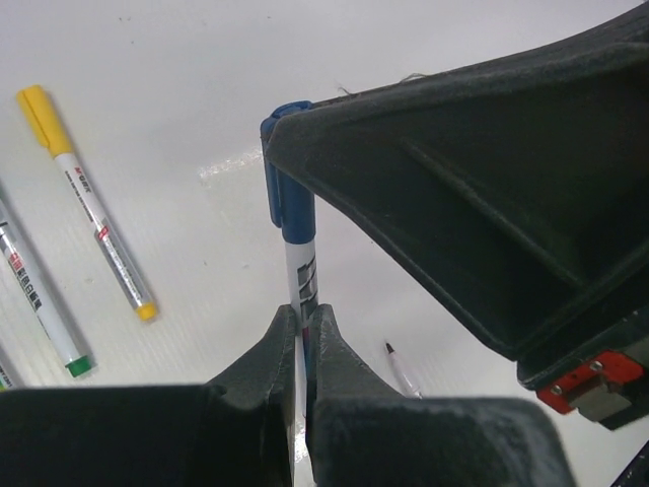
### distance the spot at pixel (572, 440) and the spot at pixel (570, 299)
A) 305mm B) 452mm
A

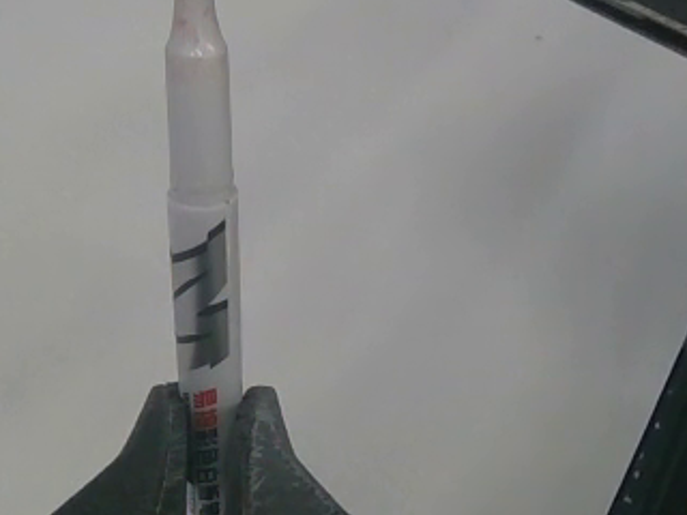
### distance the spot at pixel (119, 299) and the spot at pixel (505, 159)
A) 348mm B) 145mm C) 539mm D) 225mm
D

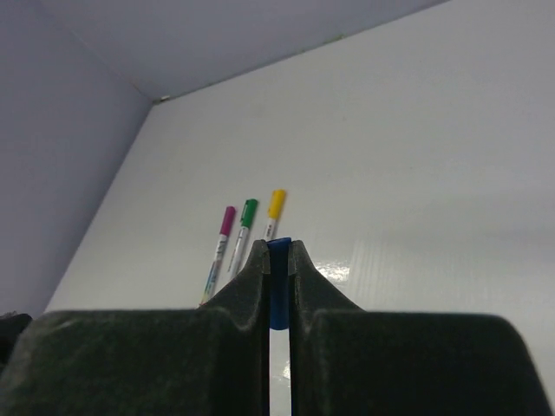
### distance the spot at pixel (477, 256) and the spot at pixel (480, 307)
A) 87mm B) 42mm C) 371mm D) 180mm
B

